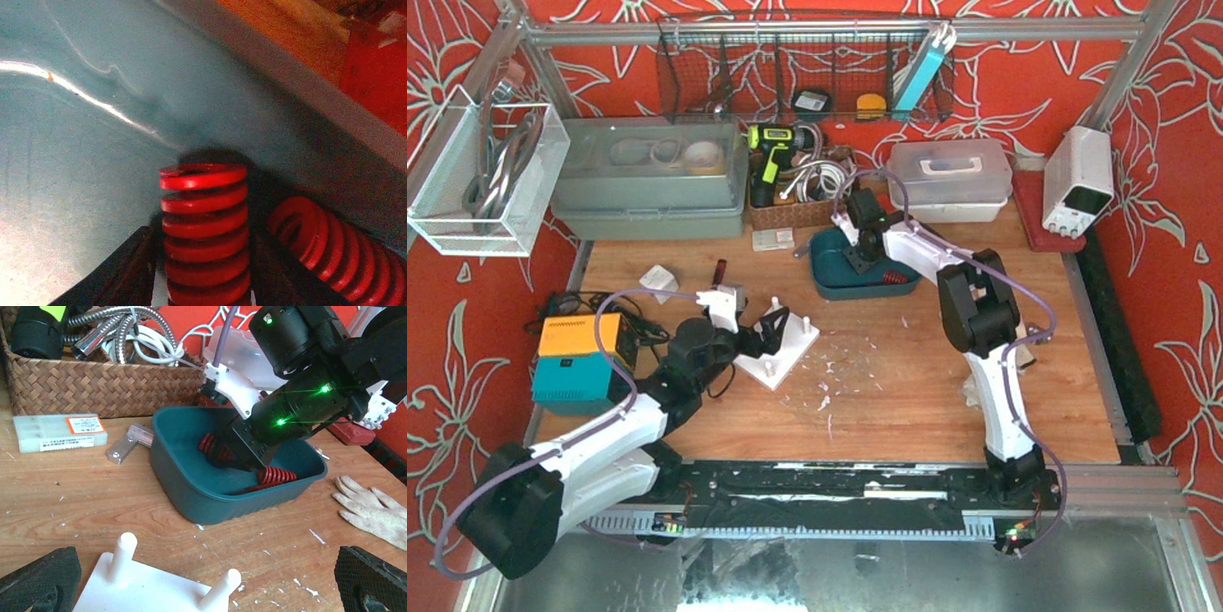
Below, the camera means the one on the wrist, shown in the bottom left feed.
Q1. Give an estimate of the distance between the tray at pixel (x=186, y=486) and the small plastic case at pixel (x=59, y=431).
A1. About 17.2 cm

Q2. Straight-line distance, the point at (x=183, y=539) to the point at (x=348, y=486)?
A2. About 35.9 cm

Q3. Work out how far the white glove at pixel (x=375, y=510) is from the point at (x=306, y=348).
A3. About 33.8 cm

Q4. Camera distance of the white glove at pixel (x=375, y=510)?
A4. About 44.8 cm

